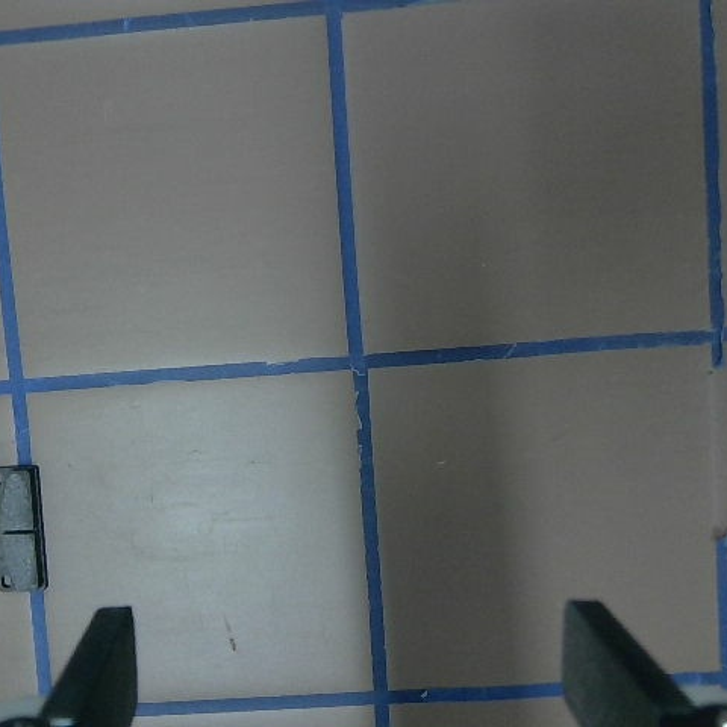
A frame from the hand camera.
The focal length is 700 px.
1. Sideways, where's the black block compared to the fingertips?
208 millimetres to the left
